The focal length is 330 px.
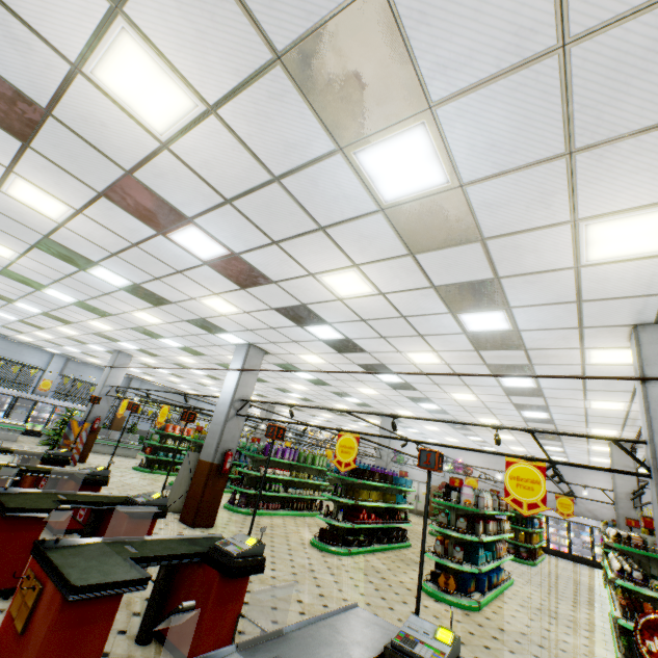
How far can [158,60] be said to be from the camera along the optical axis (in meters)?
2.81

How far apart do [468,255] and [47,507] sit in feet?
20.5

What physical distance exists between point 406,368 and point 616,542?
535 cm

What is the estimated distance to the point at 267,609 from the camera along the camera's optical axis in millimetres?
5045

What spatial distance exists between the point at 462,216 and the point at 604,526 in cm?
1689

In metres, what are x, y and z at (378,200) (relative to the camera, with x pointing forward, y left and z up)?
(3.73, -0.56, 1.45)

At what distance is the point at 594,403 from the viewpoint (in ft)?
28.4

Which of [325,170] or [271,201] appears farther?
[271,201]

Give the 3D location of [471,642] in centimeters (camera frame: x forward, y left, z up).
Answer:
(546, -234, -515)

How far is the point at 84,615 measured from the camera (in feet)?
8.65

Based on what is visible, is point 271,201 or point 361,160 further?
point 271,201

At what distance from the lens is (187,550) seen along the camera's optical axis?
3799mm

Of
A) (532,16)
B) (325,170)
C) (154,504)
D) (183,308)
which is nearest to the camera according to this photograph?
(532,16)

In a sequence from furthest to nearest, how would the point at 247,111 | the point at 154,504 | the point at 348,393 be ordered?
the point at 348,393 → the point at 154,504 → the point at 247,111

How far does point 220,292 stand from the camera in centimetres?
703

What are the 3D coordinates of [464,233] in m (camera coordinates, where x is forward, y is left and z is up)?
(3.93, -1.60, 1.13)

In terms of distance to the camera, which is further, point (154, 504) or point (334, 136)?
point (154, 504)

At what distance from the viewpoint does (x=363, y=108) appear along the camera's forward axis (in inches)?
111

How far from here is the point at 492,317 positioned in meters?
5.63

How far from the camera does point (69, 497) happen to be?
487 cm

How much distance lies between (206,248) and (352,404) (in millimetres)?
12371

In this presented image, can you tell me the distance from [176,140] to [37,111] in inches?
60.4

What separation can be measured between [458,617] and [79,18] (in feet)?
32.6
